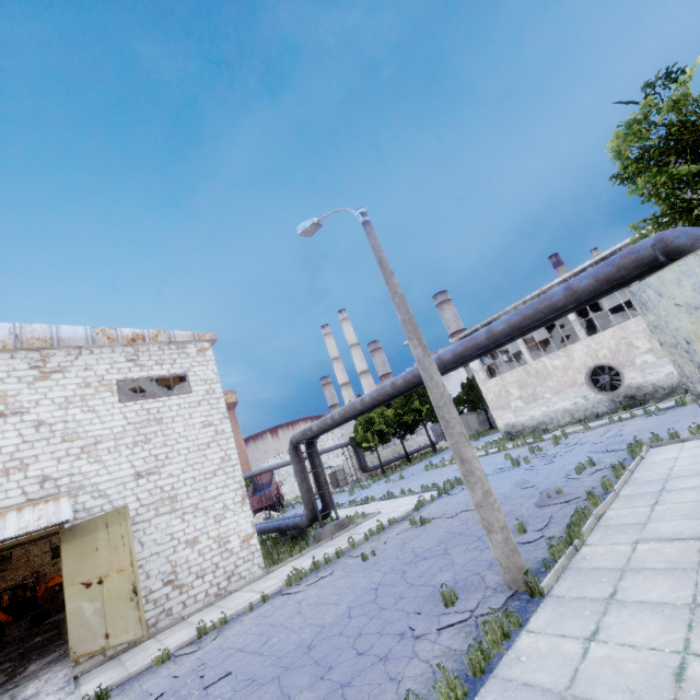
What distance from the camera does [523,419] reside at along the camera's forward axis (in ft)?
93.1

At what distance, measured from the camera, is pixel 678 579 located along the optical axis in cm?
523

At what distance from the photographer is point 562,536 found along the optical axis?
7453 mm

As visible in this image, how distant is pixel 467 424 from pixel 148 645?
49099mm

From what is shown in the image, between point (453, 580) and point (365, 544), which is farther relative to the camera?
point (365, 544)

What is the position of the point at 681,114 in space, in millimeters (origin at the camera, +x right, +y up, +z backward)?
(7758, 5509, -8180)

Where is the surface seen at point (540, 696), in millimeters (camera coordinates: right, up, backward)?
(2232, -4049, -4094)

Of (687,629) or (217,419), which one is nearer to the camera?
(687,629)

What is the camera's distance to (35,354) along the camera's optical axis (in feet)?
44.4

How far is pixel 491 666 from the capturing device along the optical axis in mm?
4840

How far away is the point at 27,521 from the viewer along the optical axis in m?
10.7

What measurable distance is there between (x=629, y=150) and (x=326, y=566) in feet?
51.6

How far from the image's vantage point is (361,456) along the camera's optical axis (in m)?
45.7

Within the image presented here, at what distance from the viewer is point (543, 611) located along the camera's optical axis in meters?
5.62

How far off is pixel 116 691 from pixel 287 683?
5.56 metres

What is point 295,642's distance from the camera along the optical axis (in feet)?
25.1

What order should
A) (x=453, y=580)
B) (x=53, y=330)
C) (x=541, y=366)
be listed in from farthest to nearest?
(x=541, y=366) > (x=53, y=330) > (x=453, y=580)

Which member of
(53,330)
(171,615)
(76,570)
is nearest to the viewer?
(76,570)

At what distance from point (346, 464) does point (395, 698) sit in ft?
144

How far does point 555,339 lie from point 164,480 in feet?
144

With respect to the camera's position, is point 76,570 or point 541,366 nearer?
point 76,570

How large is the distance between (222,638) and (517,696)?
27.4 ft

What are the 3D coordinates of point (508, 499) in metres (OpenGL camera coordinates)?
(5.78, -5.46, -12.79)
